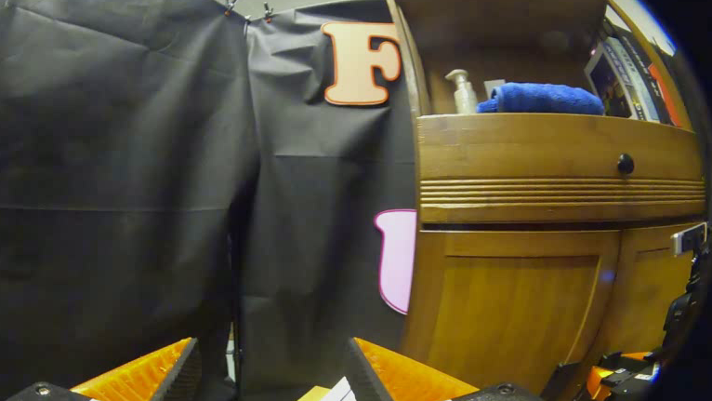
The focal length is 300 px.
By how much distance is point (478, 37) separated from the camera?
0.639 meters

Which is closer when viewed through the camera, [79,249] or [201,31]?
[79,249]

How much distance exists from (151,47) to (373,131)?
1.810 feet

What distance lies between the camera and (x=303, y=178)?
0.680 meters

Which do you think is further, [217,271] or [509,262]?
[217,271]

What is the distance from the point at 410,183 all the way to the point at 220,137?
45.1cm

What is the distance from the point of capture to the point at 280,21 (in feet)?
2.560

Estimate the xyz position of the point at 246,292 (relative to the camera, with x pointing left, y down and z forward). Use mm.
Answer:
(232, 233, 593)

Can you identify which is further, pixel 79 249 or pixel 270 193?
pixel 270 193

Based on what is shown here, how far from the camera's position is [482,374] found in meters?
0.300

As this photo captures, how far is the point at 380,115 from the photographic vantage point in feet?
2.423

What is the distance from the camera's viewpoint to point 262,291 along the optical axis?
24.02 inches

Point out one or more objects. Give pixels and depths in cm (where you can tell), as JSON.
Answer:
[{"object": "brown wooden cabinet", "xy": [556, 175]}, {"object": "pump bottle", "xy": [463, 92], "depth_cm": 54.4}, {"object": "blue towel", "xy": [540, 100]}]

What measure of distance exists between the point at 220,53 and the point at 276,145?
0.315 m

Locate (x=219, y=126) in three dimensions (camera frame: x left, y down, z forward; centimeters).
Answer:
(27.9, -18.0, 56.2)

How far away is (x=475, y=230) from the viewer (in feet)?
1.065

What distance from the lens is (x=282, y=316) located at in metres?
0.631

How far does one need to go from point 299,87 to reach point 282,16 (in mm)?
339
